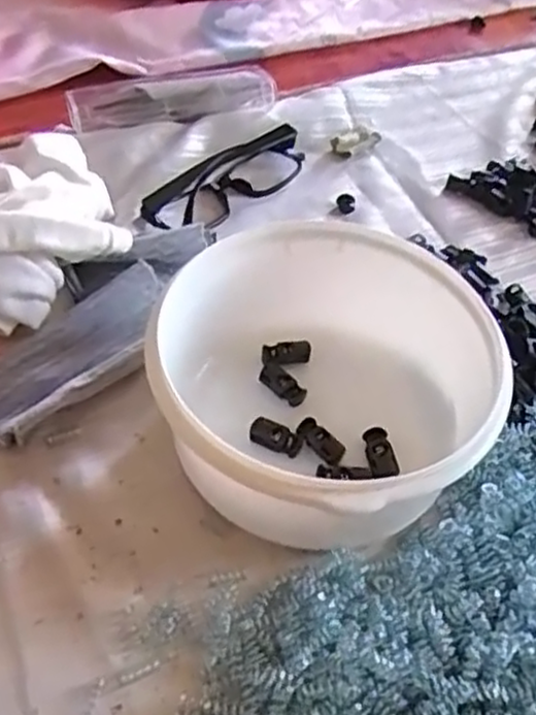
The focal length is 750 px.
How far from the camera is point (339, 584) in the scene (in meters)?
0.330

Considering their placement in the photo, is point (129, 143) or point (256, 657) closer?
point (256, 657)

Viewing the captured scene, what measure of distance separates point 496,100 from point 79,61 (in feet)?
1.155

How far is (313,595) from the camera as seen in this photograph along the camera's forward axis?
0.325 meters

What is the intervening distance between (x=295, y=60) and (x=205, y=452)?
1.556 feet

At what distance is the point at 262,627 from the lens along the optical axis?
0.318 metres

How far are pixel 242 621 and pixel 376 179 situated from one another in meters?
0.342

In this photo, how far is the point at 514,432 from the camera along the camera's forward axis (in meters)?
0.373

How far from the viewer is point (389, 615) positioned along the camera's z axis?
12.52 inches

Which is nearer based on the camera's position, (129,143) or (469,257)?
(469,257)

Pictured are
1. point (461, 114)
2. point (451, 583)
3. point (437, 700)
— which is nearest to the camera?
point (437, 700)

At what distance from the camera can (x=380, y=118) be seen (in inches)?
23.46

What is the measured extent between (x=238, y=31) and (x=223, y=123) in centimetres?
20.5

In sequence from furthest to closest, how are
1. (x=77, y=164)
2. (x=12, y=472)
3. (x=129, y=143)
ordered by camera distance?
(x=129, y=143) > (x=77, y=164) > (x=12, y=472)

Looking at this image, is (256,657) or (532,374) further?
(532,374)

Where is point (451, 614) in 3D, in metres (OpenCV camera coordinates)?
(0.078, 0.108, 0.318)

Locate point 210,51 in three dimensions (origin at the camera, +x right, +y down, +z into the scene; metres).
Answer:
(-0.050, -0.268, 0.645)

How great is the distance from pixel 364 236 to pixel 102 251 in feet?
0.466

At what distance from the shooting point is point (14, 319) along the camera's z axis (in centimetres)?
39.6

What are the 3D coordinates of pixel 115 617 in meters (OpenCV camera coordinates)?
(-0.065, 0.111, 0.326)

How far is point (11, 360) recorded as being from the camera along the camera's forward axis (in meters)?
0.393

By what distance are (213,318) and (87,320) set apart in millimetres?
72

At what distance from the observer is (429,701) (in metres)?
0.297
